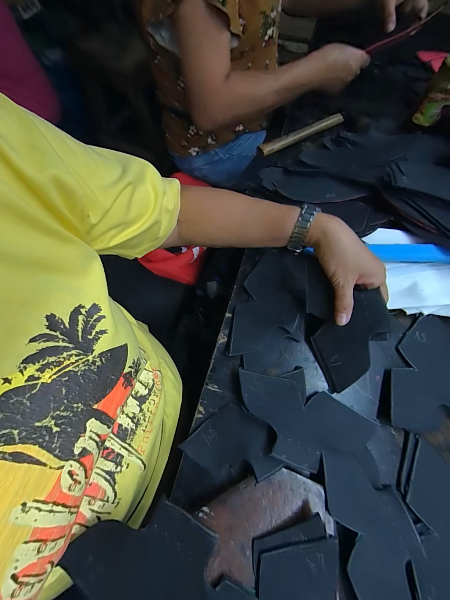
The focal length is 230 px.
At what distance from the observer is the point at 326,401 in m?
0.30

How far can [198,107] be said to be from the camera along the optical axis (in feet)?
1.64

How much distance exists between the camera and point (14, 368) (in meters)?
0.15

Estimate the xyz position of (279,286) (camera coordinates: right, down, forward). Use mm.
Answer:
(84, -20, 364)

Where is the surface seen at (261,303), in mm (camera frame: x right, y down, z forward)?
(56, 6, 354)

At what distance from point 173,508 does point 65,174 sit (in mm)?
279

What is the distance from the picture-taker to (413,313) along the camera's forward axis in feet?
1.12

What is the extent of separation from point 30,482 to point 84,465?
0.112ft

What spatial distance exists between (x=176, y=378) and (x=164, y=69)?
2.174ft

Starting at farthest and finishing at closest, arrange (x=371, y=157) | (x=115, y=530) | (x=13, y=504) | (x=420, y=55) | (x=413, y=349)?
1. (x=420, y=55)
2. (x=371, y=157)
3. (x=413, y=349)
4. (x=115, y=530)
5. (x=13, y=504)

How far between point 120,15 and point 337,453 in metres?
1.70

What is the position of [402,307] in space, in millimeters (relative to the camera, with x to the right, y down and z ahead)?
(256, 10, 339)

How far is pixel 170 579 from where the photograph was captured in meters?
0.18

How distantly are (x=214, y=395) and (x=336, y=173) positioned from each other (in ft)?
1.47

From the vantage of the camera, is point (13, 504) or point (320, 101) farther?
point (320, 101)

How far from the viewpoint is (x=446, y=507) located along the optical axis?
0.861 ft

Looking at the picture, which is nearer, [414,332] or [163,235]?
[163,235]

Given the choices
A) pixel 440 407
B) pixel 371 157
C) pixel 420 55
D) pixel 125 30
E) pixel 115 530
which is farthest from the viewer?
pixel 125 30

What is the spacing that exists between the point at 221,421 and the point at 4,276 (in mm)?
261

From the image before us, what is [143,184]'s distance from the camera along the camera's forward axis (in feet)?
0.82

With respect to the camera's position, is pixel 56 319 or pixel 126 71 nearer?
pixel 56 319

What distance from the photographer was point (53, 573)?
0.19 m

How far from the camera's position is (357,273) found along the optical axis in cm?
27.7
